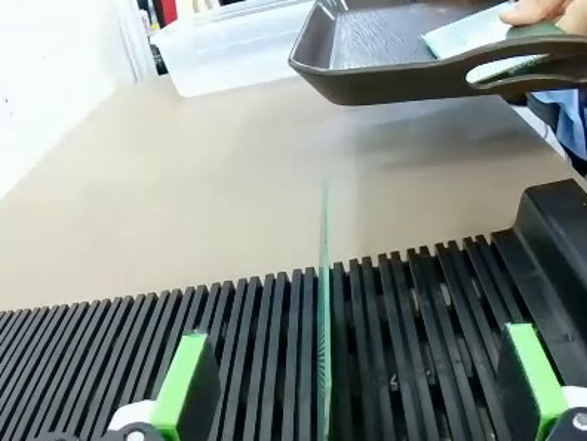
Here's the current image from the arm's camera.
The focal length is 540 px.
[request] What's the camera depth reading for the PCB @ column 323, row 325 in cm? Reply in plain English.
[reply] From the viewpoint of this photo, the PCB @ column 323, row 325 is 25.1 cm away.
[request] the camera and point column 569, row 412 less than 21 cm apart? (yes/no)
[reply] yes
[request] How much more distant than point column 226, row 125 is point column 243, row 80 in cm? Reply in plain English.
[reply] Point column 243, row 80 is more remote from the camera than point column 226, row 125 by 13.5 cm.
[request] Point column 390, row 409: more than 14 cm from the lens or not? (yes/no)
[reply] yes
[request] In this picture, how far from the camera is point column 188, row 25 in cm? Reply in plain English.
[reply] Point column 188, row 25 is at a depth of 85.7 cm.
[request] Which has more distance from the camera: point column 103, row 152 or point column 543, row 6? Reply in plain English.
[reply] In terms of distance to the camera, between point column 543, row 6 and point column 103, row 152 the larger belongs to point column 103, row 152.
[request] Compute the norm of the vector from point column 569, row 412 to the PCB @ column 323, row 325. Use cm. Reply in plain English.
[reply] A straight line from point column 569, row 412 to the PCB @ column 323, row 325 would be 16.4 cm long.
